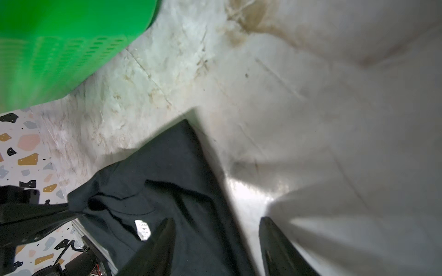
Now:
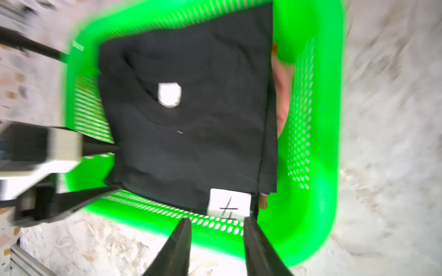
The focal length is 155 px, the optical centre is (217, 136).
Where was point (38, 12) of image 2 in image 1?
out of view
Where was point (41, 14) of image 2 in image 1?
out of view
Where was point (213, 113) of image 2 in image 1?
out of view
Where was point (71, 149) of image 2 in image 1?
moved
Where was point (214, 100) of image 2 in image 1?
out of view
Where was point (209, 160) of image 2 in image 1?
out of view
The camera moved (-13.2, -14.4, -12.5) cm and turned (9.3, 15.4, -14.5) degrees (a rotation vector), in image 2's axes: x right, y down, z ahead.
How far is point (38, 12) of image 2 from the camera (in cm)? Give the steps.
Match in image 1: out of view, so can't triangulate
Depth by eye ~ 48.4 cm
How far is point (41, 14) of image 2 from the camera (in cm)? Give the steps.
Match in image 1: out of view, so can't triangulate
Depth by eye ~ 47.6 cm
